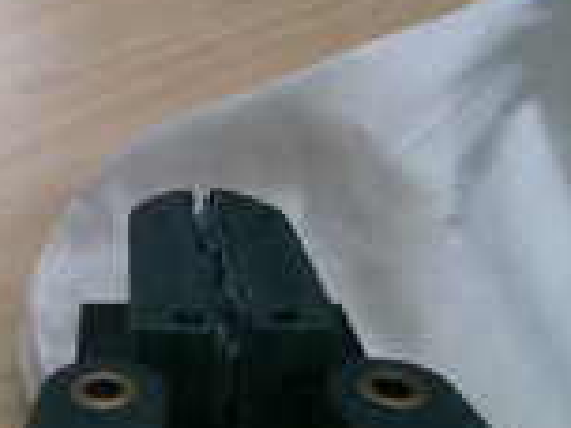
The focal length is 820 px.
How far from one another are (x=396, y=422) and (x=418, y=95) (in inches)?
4.75

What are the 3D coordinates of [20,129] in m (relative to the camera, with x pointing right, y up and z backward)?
(-0.097, 0.031, -0.288)

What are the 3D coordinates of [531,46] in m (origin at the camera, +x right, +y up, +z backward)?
(0.055, 0.039, -0.203)

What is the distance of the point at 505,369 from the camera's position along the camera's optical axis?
0.575 ft

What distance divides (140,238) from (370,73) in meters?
0.098

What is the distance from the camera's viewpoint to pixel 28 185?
0.270 meters

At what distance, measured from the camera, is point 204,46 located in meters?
0.352

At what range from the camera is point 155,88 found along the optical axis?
0.324 m

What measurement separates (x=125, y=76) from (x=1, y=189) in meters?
0.082

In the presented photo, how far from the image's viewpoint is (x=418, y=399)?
0.244 ft

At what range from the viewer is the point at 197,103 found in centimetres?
32.3

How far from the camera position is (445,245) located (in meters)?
0.177

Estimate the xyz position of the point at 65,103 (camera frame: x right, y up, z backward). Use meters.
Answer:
(-0.084, 0.043, -0.304)

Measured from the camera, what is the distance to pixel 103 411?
68 millimetres

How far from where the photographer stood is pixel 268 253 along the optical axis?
94 mm

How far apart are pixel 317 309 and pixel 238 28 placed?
0.301 meters

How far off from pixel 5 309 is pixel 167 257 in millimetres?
158
